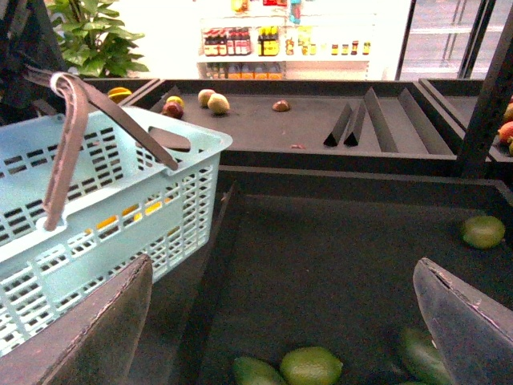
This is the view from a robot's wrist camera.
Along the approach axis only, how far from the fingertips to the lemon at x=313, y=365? Still 185 mm.
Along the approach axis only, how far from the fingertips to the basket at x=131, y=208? Still 245 mm.
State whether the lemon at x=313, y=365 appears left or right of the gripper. Easy: right.
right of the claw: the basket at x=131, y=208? No
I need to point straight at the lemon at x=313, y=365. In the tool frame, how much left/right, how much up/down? The sideways and vertical offset from the gripper's axis to the lemon at x=313, y=365 is 69 mm to the right and 348 mm down.
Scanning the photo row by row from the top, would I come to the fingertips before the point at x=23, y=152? No.
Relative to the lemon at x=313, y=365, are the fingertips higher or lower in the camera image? In the camera image, the fingertips appear higher than the lemon at x=313, y=365.
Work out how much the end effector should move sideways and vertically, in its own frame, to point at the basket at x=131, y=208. It's 158 mm to the left and 132 mm down.
